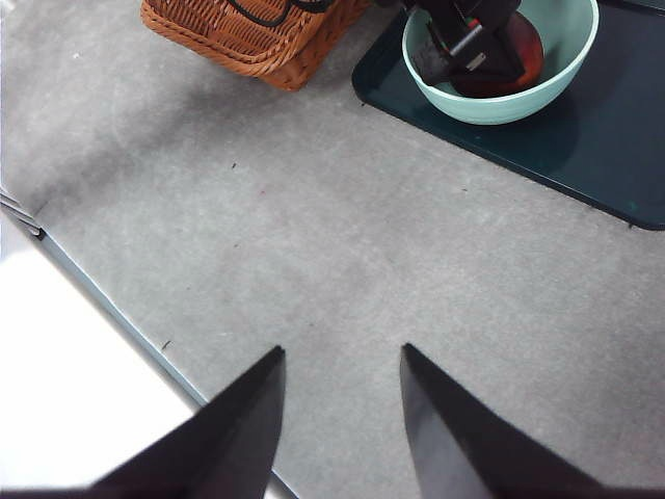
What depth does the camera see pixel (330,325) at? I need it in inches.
12.6 inches.
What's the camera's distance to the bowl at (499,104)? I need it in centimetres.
28.4 centimetres.
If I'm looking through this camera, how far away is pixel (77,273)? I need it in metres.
0.415 metres.
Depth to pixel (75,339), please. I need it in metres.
0.384 metres.
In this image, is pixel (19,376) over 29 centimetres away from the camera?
Yes.
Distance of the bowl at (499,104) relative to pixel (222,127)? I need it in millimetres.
249 millimetres.
